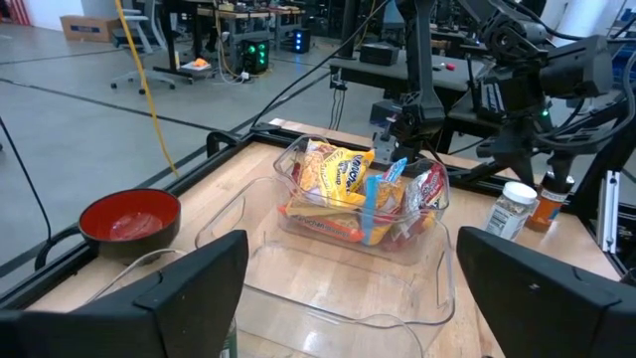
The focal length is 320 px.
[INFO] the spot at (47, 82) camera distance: 3.6 m
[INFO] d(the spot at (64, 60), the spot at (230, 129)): 3.4 m
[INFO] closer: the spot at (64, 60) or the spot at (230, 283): the spot at (230, 283)
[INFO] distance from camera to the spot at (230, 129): 3.0 m
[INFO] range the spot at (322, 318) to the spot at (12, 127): 3.4 m
